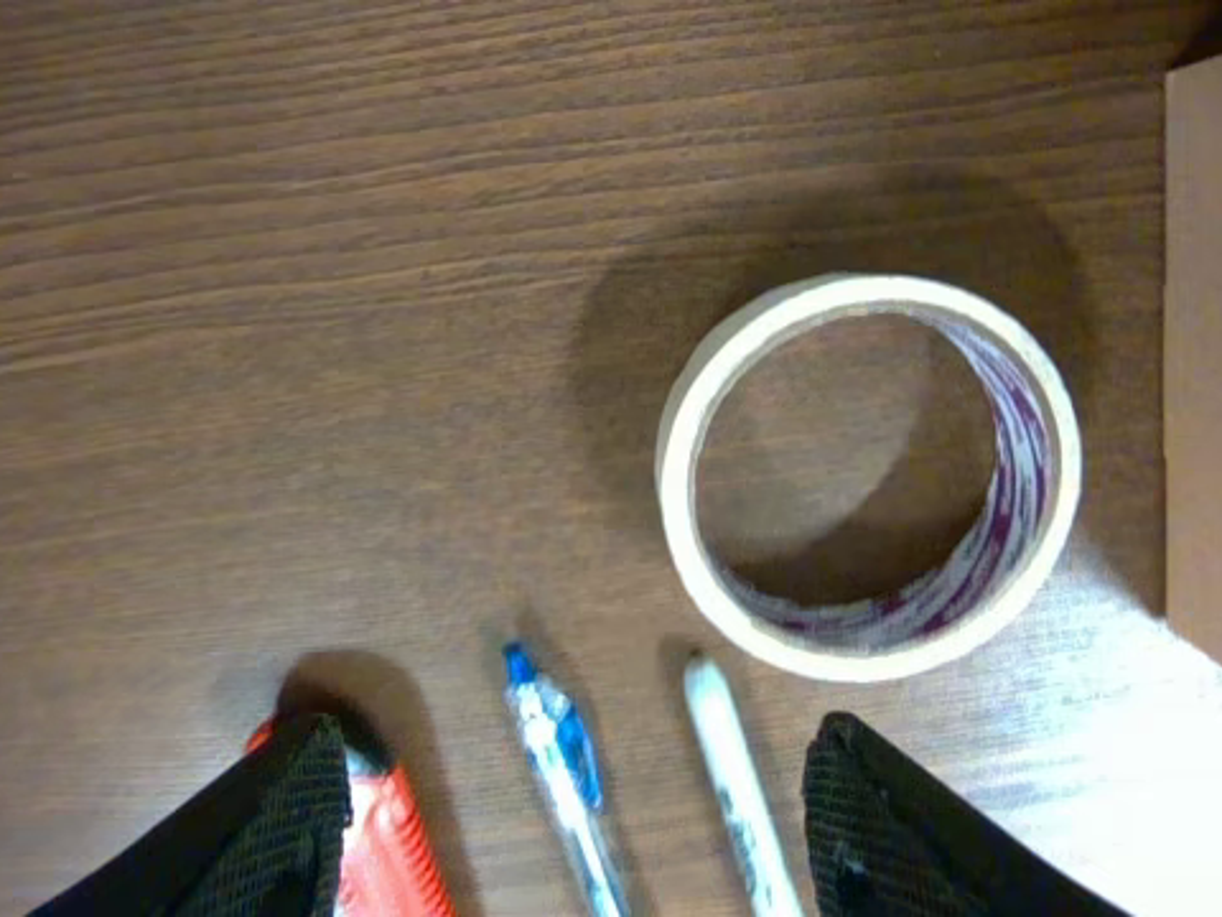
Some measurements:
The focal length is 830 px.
* **width (the white tape roll):** 89 mm
* **the white tape roll depth from viewpoint:** 194 mm
